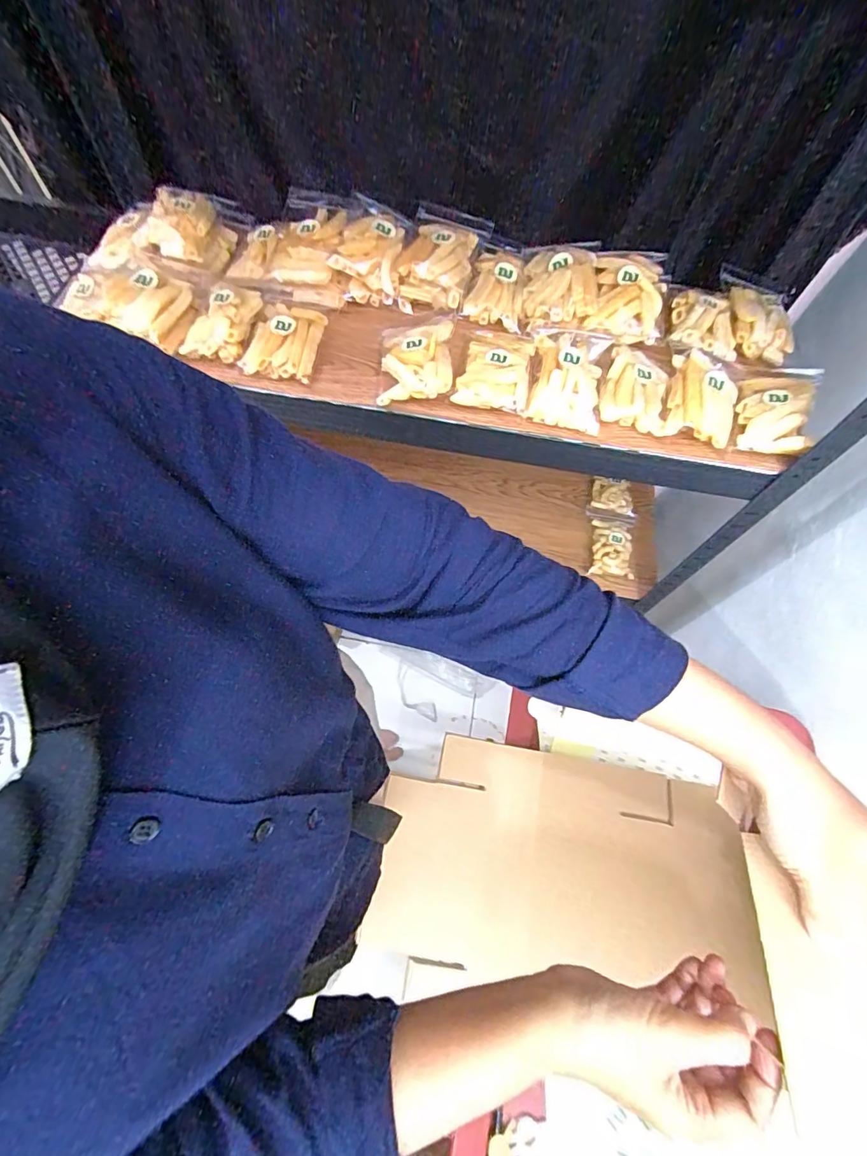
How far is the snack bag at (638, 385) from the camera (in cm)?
55.5
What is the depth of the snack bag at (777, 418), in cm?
54.8
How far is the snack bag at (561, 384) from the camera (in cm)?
55.3
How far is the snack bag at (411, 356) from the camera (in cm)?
56.6
